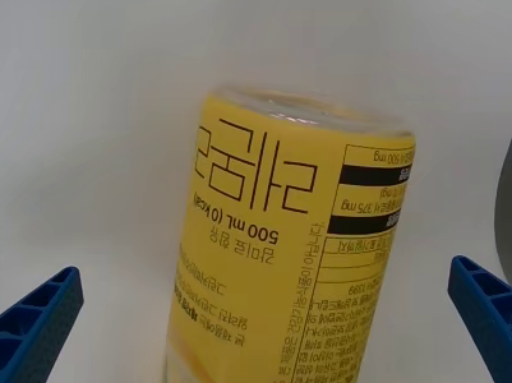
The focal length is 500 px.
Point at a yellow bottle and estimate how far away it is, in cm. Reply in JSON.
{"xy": [286, 321], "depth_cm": 12.9}
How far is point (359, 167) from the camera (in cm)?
12.2
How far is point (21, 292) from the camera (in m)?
0.171
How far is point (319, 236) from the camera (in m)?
0.124
